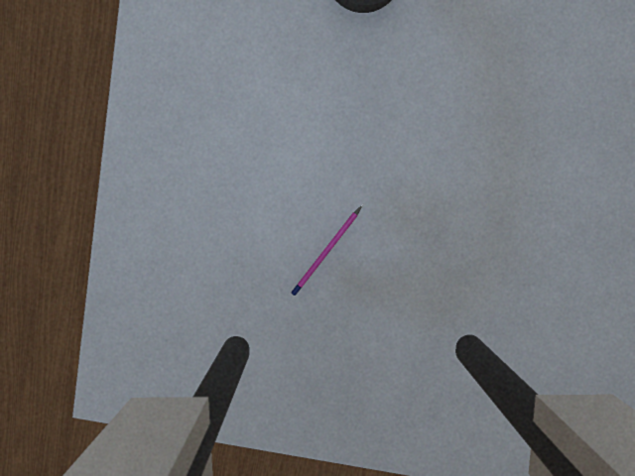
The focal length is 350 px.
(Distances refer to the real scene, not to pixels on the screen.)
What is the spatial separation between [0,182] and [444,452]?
4.649 feet

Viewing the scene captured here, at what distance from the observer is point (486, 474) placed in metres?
0.477

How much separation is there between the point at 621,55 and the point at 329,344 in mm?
487

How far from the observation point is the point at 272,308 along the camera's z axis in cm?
44.2

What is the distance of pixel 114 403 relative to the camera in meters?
0.457

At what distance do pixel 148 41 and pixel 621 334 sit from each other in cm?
68.5

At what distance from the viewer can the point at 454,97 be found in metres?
0.408

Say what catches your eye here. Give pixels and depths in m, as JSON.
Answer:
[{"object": "pen", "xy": [325, 251], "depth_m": 0.425}]

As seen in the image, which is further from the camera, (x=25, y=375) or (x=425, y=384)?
(x=25, y=375)

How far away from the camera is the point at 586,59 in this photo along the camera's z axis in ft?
1.324

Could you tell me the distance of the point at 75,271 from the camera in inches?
45.15

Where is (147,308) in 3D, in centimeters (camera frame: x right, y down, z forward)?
(-21.5, 9.0, 44.0)

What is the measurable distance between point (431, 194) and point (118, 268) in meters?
0.396

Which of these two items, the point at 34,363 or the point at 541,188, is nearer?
the point at 541,188

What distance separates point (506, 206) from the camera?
42.6 centimetres

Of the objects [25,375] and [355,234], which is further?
[25,375]

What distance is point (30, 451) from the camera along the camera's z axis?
48.64 inches

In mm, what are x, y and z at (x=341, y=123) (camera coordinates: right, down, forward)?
(29, -135, 411)
